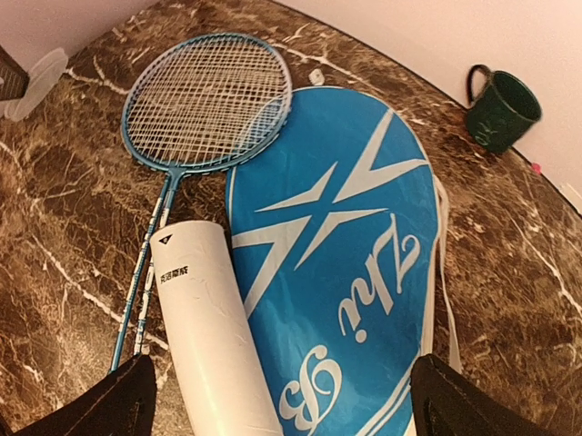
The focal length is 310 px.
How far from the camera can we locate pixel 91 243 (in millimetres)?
285

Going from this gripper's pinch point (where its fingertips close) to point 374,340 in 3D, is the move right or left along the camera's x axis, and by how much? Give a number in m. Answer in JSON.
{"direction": "right", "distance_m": 0.078}

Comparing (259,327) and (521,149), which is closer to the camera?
(259,327)

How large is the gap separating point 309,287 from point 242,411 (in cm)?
12.0

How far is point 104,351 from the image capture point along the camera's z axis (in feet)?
0.804

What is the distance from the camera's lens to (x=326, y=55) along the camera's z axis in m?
0.412

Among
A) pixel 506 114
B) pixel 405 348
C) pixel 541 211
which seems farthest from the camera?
pixel 541 211

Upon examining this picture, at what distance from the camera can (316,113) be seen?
1.136ft

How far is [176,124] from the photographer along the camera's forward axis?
0.343 m

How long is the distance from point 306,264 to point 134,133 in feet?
0.805

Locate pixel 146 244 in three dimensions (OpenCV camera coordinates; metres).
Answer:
(-0.128, 0.025, 0.275)

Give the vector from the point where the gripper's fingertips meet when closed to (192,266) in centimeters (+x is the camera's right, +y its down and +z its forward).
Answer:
(-6.6, -1.7, 12.4)

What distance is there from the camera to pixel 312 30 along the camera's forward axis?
17.22 inches

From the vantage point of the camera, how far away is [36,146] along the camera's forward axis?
12.91 inches

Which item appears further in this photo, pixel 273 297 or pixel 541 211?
pixel 541 211

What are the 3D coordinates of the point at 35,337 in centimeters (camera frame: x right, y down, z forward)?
(-25.9, 12.5, 23.9)

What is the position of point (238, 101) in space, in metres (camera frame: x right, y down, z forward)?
(-0.054, -0.143, 0.360)

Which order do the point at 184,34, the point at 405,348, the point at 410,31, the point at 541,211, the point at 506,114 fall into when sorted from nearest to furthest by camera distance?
the point at 405,348
the point at 506,114
the point at 541,211
the point at 410,31
the point at 184,34

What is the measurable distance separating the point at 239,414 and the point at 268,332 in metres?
0.078

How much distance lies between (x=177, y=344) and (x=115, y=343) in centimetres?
9.8

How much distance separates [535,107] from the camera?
302 mm

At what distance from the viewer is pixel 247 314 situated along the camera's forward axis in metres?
0.251

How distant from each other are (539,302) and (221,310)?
372 millimetres

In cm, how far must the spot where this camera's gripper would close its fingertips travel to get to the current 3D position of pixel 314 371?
16.0

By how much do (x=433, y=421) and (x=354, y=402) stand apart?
170mm

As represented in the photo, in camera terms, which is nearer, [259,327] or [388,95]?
[259,327]

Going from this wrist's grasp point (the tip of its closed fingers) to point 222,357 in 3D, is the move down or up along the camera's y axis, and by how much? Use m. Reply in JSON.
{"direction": "down", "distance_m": 0.042}
